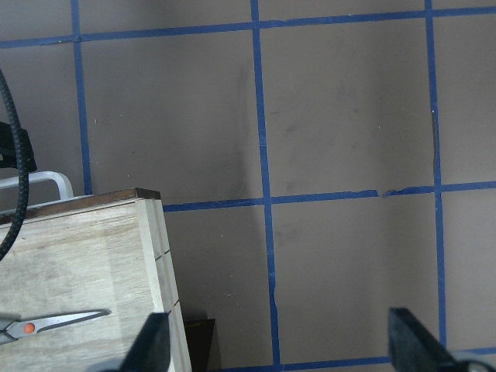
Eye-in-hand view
how far forward along the tool axis is the scissors located at (12,328) relative to the finger tips
Use meters. Roughly is fine. Digits only. 0.19
If I wanted my jaws lined up with the scissors located at (12,328), how far would I slide sideways (meters)? Roughly is fine. 0.26 to the left
